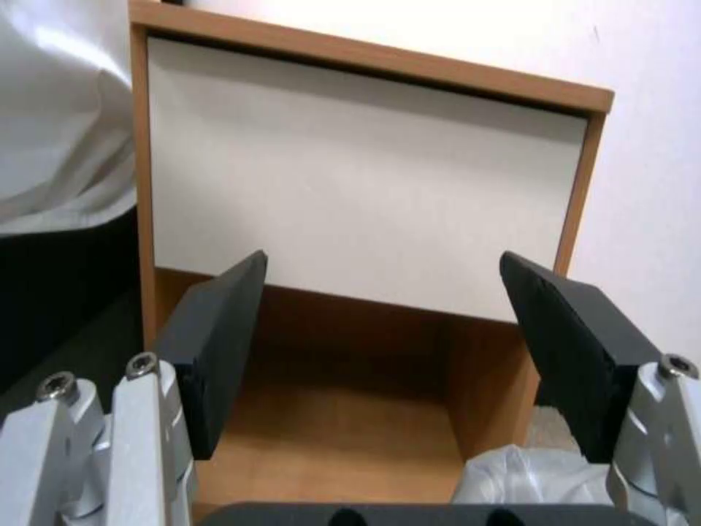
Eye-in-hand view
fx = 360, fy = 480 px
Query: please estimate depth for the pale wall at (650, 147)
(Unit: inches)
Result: I'd estimate 23.5 in.
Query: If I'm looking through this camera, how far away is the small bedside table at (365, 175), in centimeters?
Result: That's 29.1 cm.
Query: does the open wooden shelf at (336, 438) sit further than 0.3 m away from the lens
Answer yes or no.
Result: yes
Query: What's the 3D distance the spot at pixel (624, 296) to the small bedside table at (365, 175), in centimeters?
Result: Just about 63.1 cm.
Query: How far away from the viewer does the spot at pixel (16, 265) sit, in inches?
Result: It's roughly 11.5 in from the lens.
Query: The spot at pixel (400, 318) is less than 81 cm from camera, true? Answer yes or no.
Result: yes
